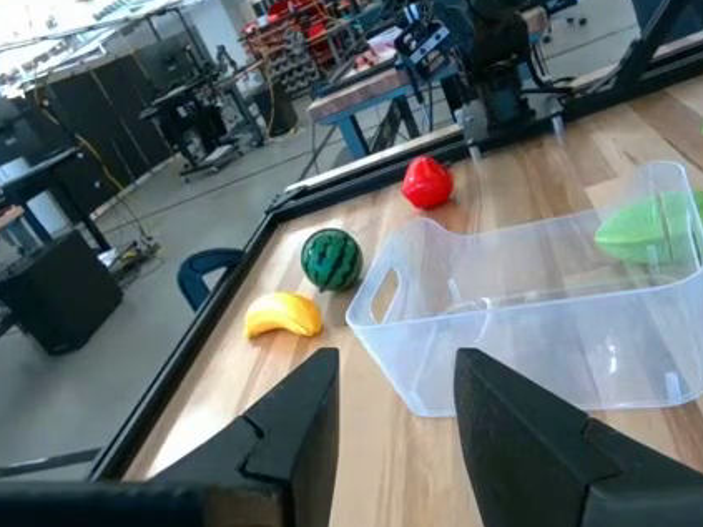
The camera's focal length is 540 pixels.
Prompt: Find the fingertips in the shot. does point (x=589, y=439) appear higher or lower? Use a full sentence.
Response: In the shot, point (x=589, y=439) appears lower than the fingertips.

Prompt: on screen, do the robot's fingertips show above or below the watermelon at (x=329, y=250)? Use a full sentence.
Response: The robot's fingertips appear below the watermelon at (x=329, y=250) in the frame.

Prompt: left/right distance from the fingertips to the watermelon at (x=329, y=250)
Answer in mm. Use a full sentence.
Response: To line the gripper up with the watermelon at (x=329, y=250), it needs to move 39 millimetres to the left.

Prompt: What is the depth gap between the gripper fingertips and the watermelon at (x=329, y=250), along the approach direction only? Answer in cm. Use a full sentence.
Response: The forward distance from the fingertips along the approach axis to the watermelon at (x=329, y=250) is 40.6 centimetres.

